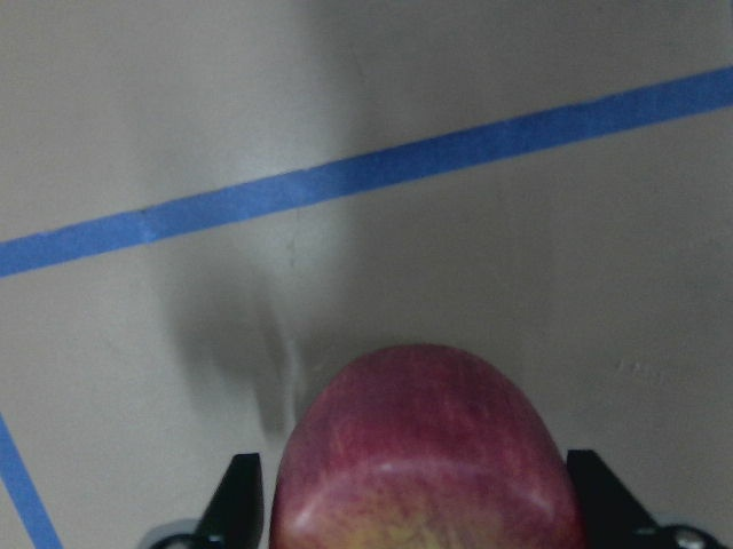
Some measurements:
Can you tell how far the point at (617, 223) is from the camera (cm)? Answer in a sentence.
The point at (617, 223) sits about 14.6cm away.

Along the viewing direction, how far away is the point at (87, 348) (cm)? Tell me briefly.
Around 15.8cm.

Tell me how far into the scene the point at (417, 319) sits, measured from the camera. [cm] Tell me briefly.
About 15.4cm.

Which is more close to camera, the point at (254, 366) or the point at (589, 490)? Answer in a sentence.
I'd say the point at (589, 490).

How far from the camera would you say the point at (92, 344) is (cm)? Tell me briefly.
15.7cm, roughly.

